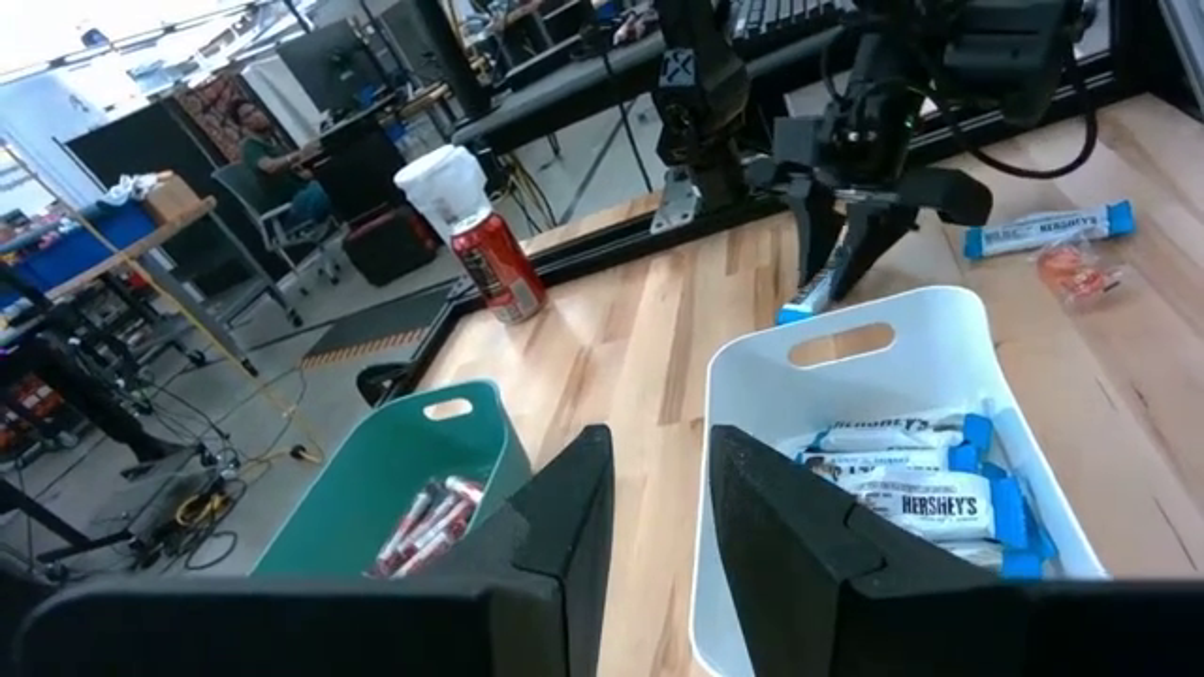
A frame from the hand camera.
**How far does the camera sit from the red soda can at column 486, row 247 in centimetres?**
64.4 centimetres

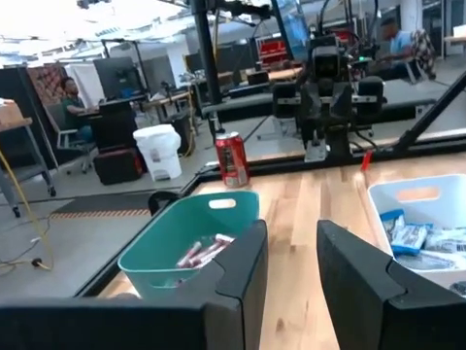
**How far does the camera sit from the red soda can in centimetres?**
71.5 centimetres

